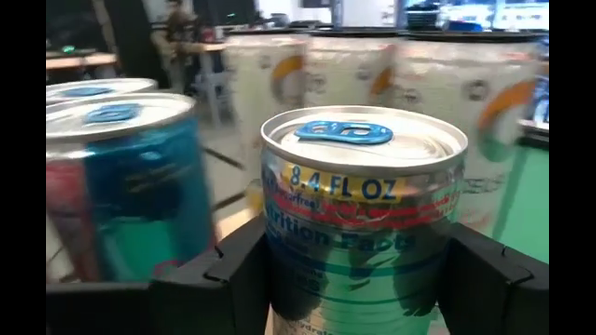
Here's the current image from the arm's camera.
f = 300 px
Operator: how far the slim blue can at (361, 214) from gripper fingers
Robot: 0.046 meters
